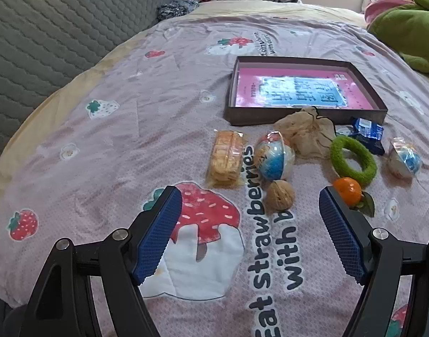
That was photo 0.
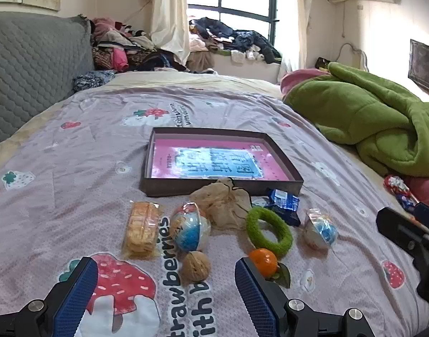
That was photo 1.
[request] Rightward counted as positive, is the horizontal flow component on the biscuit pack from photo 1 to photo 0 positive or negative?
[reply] Positive
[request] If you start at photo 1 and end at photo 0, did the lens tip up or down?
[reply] Down
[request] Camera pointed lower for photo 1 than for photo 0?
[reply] No
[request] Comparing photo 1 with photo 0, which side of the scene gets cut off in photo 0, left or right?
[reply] Right
